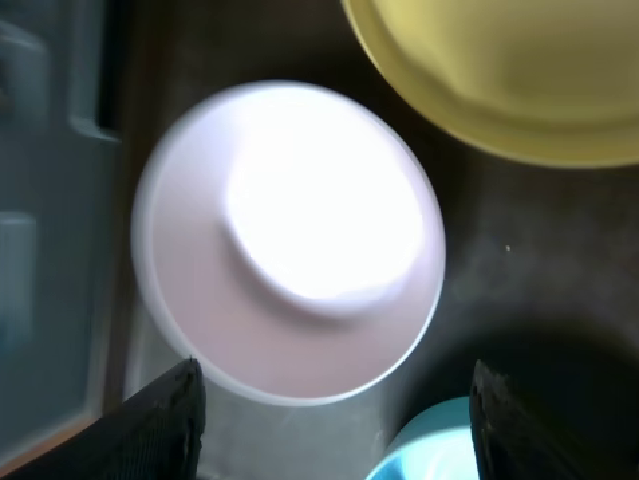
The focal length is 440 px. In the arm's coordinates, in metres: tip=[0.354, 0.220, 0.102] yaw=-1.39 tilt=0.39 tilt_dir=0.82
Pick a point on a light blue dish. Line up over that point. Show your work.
Light blue dish: pixel (430, 457)
Where the gripper would land: (388, 290)
Gap right in the picture ≈ 0.022 m
Gap up in the picture ≈ -0.083 m
Picture right, in the arm's axes = (cos(yaw), sin(yaw)) = (cos(-1.39), sin(-1.39)) = (0.180, -0.984)
Picture up, in the arm's axes = (-sin(yaw), cos(yaw)) = (0.984, 0.180)
Move = gap right · picture right + gap up · picture up = 0.022 · (0.180, -0.984) + (-0.083) · (0.984, 0.180) = (-0.078, -0.037) m
Target = tip + move = (0.354, 0.220) + (-0.078, -0.037) = (0.276, 0.183) m
Distance to move = √((-0.078)² + (-0.037)²) = 0.086 m
Lined up already (within 0.02 m)? 0.086 ≥ 0.02, so no
